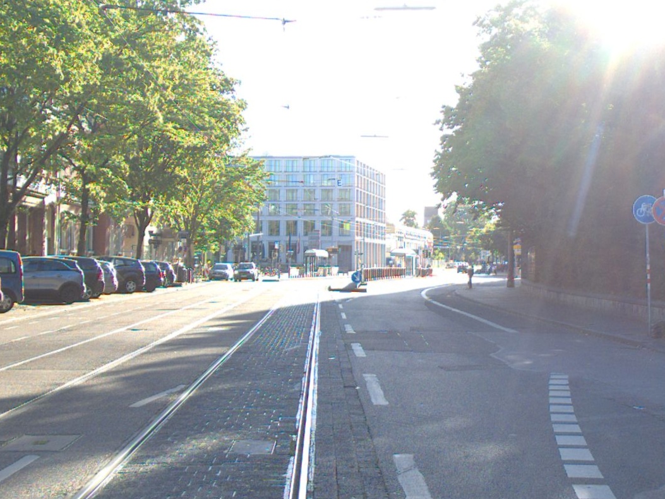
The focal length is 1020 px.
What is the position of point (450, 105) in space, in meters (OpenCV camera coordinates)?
(6.05, -7.06, 52.04)

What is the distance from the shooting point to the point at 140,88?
34.3 metres

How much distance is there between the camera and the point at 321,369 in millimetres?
14524

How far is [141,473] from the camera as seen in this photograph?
7.44 meters

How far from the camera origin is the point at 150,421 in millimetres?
9896

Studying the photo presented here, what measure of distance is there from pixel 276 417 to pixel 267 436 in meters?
1.27

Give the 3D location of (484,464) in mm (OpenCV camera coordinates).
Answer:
(1162, 1568, 7739)

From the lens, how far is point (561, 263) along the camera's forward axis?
45.6 m

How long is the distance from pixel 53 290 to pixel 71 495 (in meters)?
31.9

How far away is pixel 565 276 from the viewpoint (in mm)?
42699

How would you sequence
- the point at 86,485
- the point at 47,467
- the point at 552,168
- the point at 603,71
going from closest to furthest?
the point at 86,485 → the point at 47,467 → the point at 603,71 → the point at 552,168

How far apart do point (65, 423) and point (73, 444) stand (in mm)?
1188

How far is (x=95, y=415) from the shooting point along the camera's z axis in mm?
10265

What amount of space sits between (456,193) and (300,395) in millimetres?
48129

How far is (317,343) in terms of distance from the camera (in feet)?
61.7

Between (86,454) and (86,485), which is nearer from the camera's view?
(86,485)

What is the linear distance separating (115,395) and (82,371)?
2933 mm

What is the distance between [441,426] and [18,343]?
12177 millimetres

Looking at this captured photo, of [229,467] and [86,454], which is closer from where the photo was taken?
[229,467]

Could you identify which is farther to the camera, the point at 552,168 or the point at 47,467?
the point at 552,168

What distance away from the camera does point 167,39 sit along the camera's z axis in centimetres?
3509

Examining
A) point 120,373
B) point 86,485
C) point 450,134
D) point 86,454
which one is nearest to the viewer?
point 86,485

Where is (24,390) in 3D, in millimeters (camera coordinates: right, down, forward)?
(-3658, 1596, 12351)
